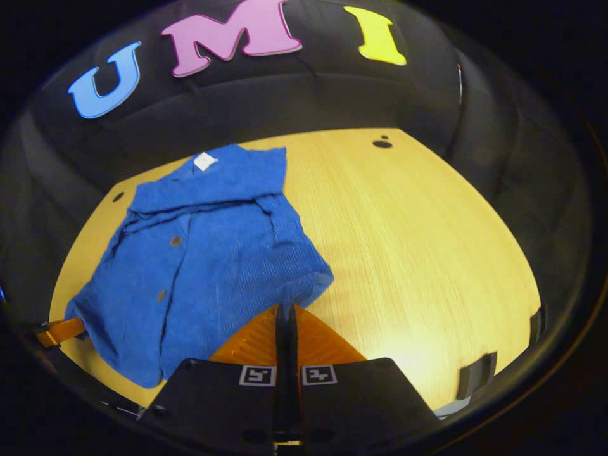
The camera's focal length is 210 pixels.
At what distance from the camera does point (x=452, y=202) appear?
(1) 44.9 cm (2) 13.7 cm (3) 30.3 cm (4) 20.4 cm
3
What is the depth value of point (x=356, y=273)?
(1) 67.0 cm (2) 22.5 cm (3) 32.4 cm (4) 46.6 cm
2
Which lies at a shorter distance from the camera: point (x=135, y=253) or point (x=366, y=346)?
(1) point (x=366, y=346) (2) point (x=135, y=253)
1
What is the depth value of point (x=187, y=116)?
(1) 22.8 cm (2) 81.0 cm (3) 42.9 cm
3
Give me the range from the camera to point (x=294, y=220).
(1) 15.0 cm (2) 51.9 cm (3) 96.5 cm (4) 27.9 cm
4
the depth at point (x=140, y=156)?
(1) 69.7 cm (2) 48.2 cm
2
